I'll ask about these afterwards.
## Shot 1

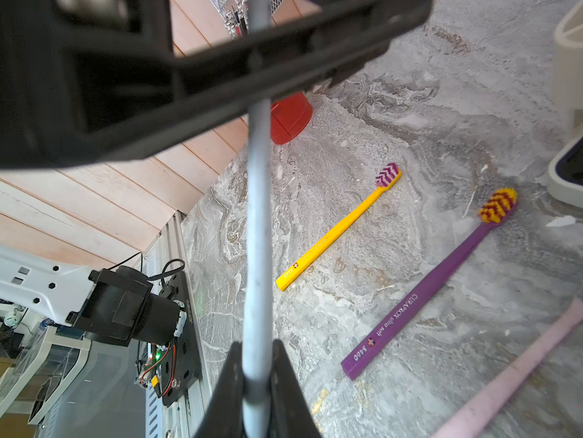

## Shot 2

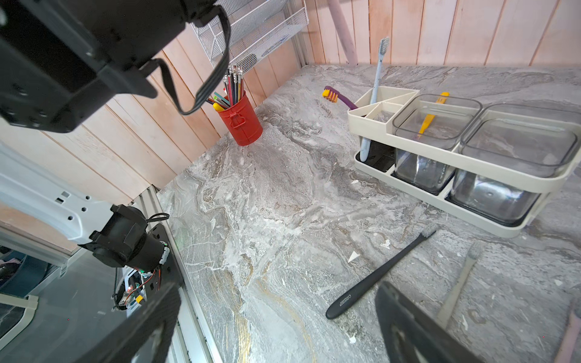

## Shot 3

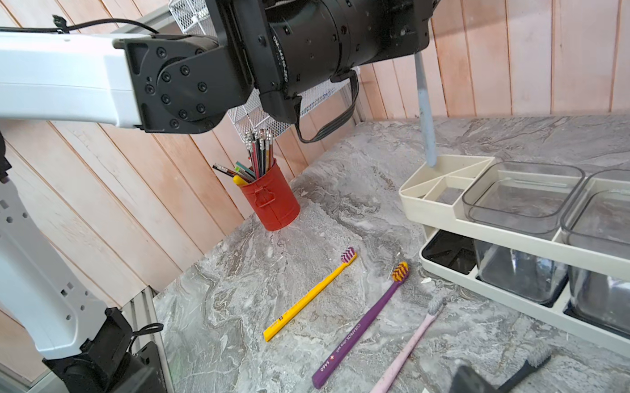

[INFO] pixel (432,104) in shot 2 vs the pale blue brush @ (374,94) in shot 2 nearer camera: pixel (432,104) in shot 2
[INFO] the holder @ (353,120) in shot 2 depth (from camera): 322mm
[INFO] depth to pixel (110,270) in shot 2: 493mm
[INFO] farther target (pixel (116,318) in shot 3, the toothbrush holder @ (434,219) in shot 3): pixel (116,318) in shot 3
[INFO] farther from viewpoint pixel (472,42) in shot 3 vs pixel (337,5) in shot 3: pixel (472,42) in shot 3
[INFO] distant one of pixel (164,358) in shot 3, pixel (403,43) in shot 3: pixel (164,358) in shot 3
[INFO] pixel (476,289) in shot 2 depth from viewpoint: 229mm
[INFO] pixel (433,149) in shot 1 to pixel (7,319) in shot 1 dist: 1351mm
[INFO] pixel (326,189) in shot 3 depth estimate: 690mm
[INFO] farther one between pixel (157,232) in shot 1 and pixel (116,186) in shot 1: pixel (157,232) in shot 1
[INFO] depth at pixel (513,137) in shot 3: 526mm
